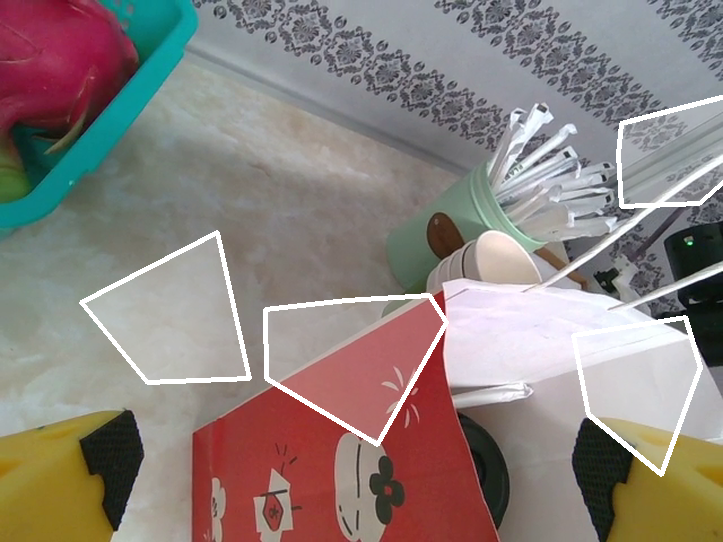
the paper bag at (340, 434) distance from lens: 18.2 cm.
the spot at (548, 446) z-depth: 31.7 cm.
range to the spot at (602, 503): 8.6 cm.
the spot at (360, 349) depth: 17.6 cm.
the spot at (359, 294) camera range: 48.2 cm.
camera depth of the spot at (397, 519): 15.0 cm.
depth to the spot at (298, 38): 51.4 cm.
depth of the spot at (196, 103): 46.2 cm.
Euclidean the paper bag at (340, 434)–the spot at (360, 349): 3.7 cm.
